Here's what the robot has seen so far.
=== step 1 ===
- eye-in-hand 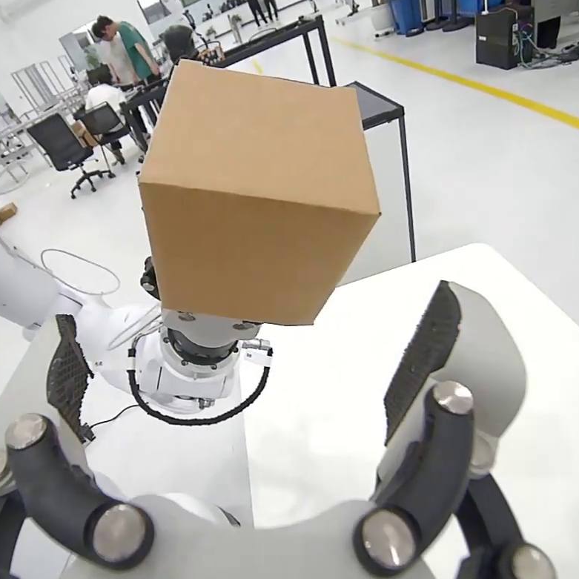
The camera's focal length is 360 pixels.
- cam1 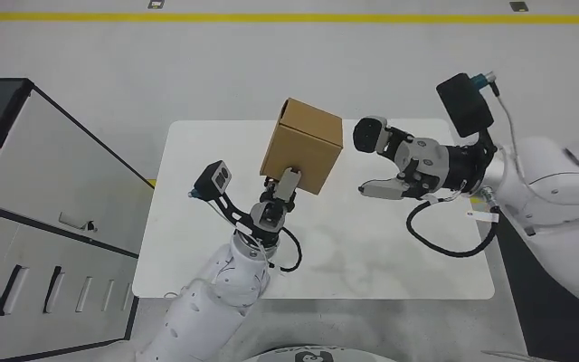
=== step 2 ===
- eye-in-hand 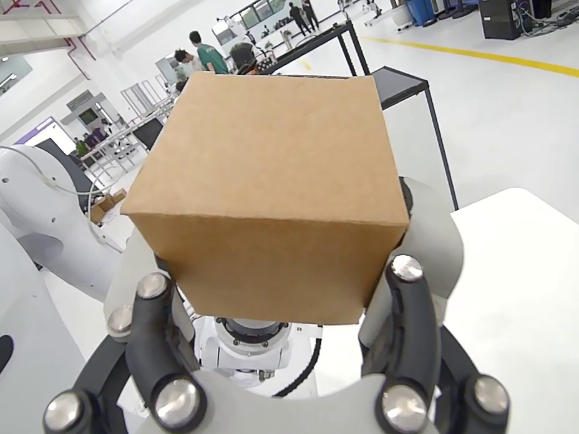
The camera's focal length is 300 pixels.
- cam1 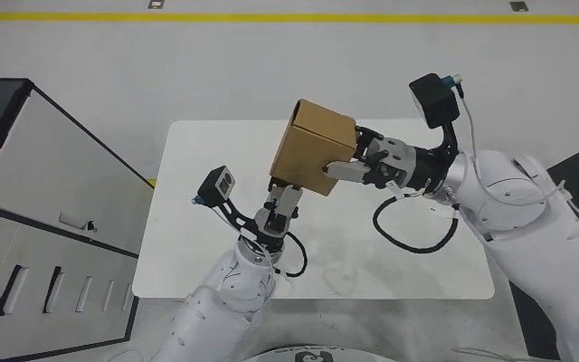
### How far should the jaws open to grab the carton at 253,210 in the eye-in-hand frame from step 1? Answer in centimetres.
Roughly 8.0 cm

